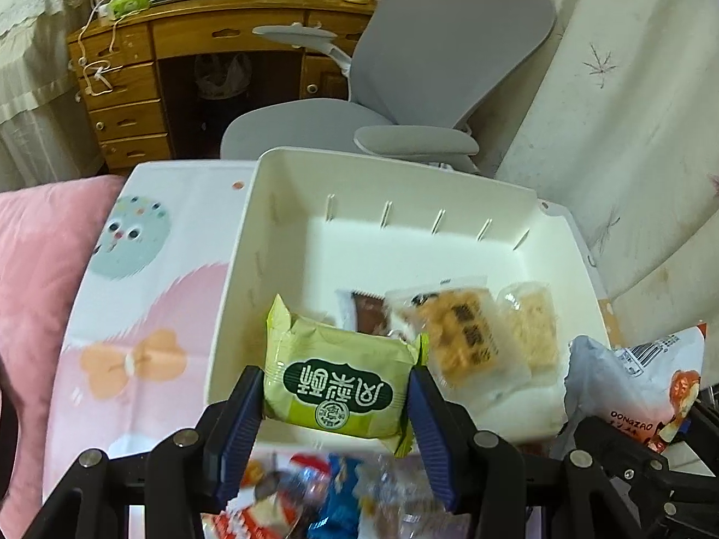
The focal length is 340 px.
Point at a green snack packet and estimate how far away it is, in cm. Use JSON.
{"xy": [339, 384], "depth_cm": 10.9}
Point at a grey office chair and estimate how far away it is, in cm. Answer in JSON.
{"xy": [443, 57], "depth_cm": 53.7}
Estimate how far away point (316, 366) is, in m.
0.109
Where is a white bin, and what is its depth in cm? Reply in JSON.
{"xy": [388, 193], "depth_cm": 32.3}
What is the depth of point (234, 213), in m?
0.352
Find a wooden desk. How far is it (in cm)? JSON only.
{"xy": [181, 62], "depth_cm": 98.5}
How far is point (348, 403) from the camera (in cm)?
10.8
